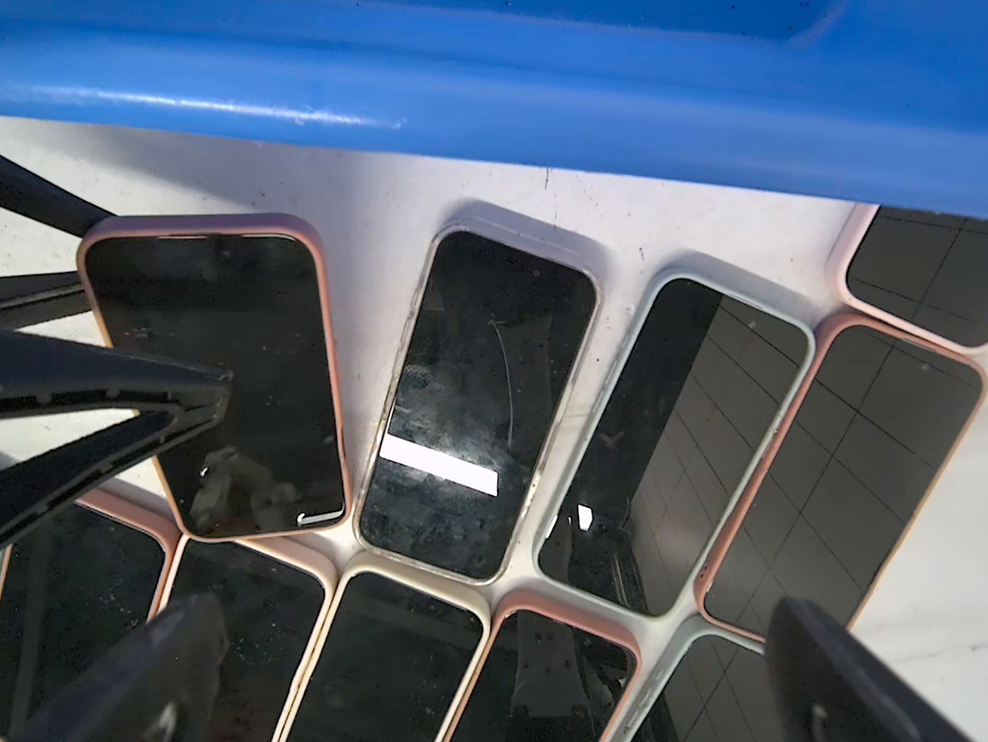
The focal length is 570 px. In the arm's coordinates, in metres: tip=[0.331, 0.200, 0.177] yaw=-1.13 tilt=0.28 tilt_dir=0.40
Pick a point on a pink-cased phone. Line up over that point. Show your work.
Pink-cased phone: pixel (172, 227)
Going straight down, the gripper lands at: (497, 361)
Error right in the image ≈ -0.097 m
Error up in the image ≈ 0.056 m
Image right, in the arm's axes = (cos(yaw), sin(yaw)) = (cos(-1.13), sin(-1.13)) = (0.427, -0.904)
Image up, in the arm's axes = (-sin(yaw), cos(yaw)) = (0.904, 0.427)
Move = error right · image right + error up · image up = -0.097 · (0.427, -0.904) + 0.056 · (0.904, 0.427) = (0.009, 0.112) m
New position = tip + move = (0.331, 0.200) + (0.009, 0.112) = (0.340, 0.312) m
Distance to move = √(0.009² + 0.112²) = 0.112 m
Already lined up (within 0.02 m)? 0.112 ≥ 0.02, so no
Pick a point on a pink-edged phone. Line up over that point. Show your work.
Pink-edged phone: pixel (940, 273)
Going straight down, the gripper lands at: (497, 361)
Error right in the image ≈ 0.182 m
Error up in the image ≈ 0.037 m
Image right, in the arm's axes = (cos(yaw), sin(yaw)) = (cos(-1.13), sin(-1.13)) = (0.427, -0.904)
Image up, in the arm's axes = (-sin(yaw), cos(yaw)) = (0.904, 0.427)
Move = error right · image right + error up · image up = 0.182 · (0.427, -0.904) + 0.037 · (0.904, 0.427) = (0.111, -0.149) m
New position = tip + move = (0.331, 0.200) + (0.111, -0.149) = (0.442, 0.051) m
Distance to move = √(0.111² + (-0.149)²) = 0.186 m
Already lined up (within 0.02 m)? 0.186 ≥ 0.02, so no
